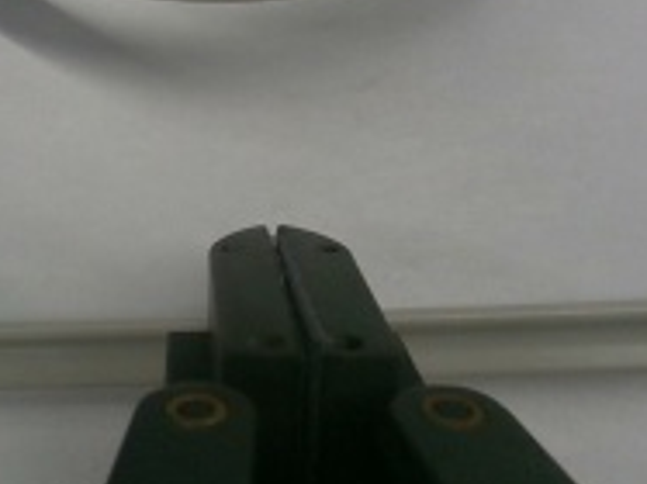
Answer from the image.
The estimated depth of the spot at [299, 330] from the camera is 8.1 centimeters.
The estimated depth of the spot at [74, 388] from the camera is 11.4 centimeters.
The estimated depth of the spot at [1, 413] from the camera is 11.6 centimeters.
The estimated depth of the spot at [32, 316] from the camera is 12.3 centimeters.
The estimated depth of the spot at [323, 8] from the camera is 13.6 centimeters.
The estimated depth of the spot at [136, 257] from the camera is 12.6 centimeters.
